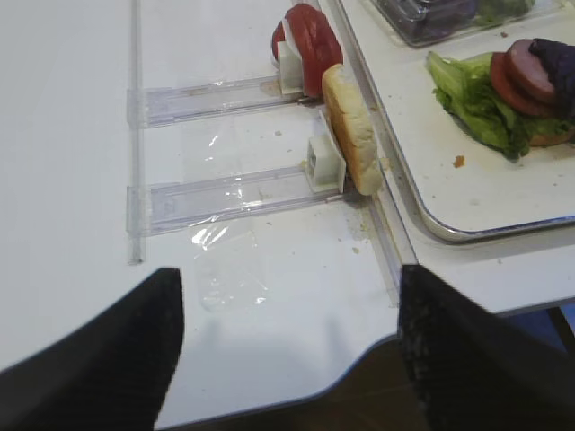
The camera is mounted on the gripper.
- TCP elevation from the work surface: 16cm
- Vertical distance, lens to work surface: 27cm
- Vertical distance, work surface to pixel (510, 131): 2cm
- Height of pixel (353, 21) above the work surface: 0cm
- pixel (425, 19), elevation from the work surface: 3cm
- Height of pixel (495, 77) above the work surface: 4cm
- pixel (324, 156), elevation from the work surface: 4cm
